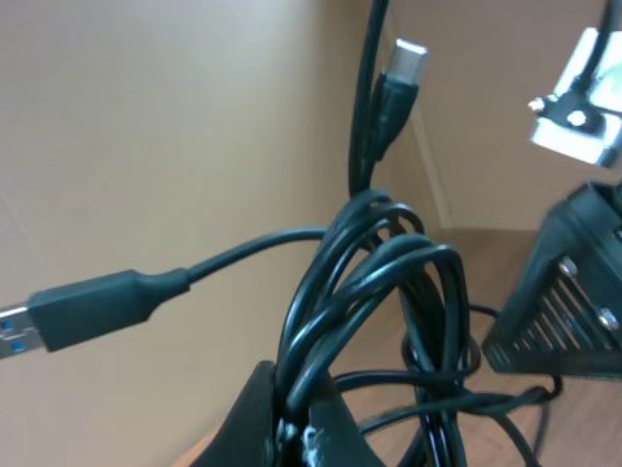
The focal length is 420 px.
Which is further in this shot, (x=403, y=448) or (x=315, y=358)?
(x=403, y=448)

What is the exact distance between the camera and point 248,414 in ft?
0.22

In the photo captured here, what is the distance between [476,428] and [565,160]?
0.52 metres

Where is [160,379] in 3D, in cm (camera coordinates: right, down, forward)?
(-23.2, 22.4, 63.3)

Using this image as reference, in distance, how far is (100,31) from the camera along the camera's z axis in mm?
564

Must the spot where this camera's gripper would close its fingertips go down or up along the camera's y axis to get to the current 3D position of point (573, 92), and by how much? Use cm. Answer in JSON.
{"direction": "up", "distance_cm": 9.8}

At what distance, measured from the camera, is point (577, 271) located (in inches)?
6.03

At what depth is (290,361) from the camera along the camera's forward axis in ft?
0.26

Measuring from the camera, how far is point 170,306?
639 millimetres

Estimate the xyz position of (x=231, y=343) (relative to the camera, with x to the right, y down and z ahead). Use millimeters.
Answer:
(-135, 185, 705)

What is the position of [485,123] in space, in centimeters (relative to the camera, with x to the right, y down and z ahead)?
(34.6, -21.8, 84.7)

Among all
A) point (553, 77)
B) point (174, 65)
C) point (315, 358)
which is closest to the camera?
point (315, 358)

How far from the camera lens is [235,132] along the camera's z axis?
2.276ft

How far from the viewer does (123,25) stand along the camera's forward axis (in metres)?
0.58

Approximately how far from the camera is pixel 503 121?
2.689 ft

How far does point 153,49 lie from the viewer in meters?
0.61

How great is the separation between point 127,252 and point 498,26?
2.374 feet

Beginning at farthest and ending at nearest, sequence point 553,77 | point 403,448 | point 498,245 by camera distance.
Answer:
point 498,245 → point 553,77 → point 403,448

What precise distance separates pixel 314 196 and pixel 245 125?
0.19m

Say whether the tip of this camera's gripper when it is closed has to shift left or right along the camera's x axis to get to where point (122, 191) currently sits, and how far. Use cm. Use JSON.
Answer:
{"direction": "left", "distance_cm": 26.5}

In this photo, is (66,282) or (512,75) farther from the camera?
(512,75)

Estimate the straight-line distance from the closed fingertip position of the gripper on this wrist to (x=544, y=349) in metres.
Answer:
0.12

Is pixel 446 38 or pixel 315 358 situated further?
pixel 446 38

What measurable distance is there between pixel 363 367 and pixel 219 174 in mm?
393

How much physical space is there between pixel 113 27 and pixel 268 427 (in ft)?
2.15

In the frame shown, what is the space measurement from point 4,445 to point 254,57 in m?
0.67

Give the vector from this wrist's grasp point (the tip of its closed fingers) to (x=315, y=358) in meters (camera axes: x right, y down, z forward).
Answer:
(0.005, -0.010, -0.015)
